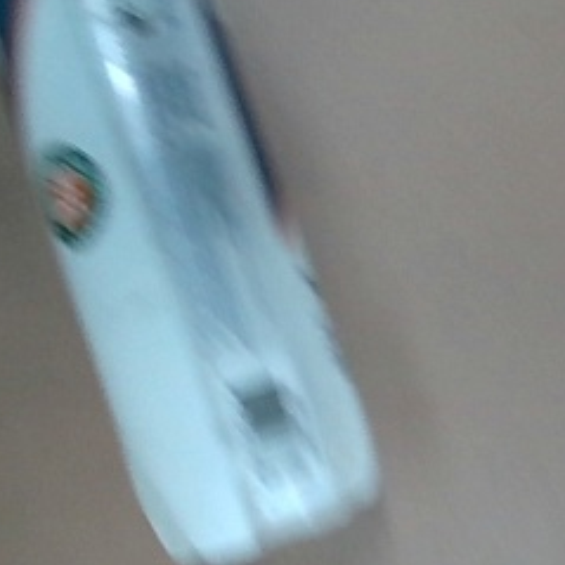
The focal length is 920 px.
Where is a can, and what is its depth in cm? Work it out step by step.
Location: (232, 403)
Endpoints: (52, 240), (271, 165)
Span in the image = sqrt((271 - 52)^2 + (240 - 165)^2) = 231 px
True span ≈ 7.2 cm
Distance = focal length * true span / span in the image = 920 * 7.2 / 231 = 28.7 cm
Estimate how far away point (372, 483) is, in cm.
32.4
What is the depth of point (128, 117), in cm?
26.7
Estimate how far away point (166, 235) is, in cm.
26.9
